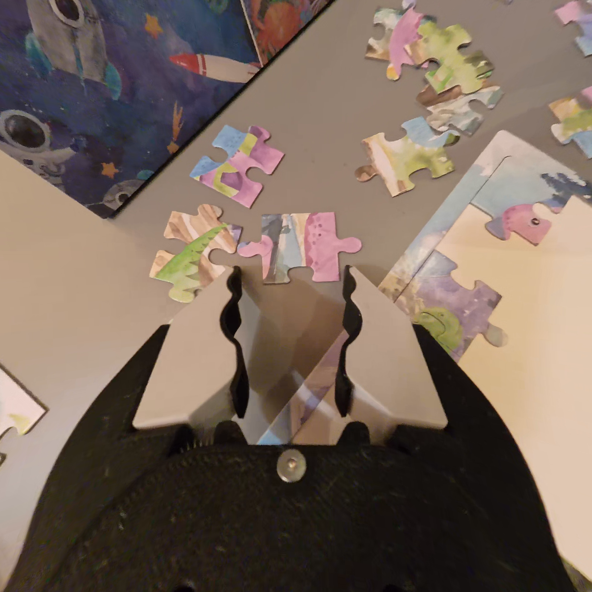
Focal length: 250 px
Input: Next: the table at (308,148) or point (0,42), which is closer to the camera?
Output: Point (0,42)
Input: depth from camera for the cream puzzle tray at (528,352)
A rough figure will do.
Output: ~0.14 m
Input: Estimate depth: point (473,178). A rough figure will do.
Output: ~0.16 m
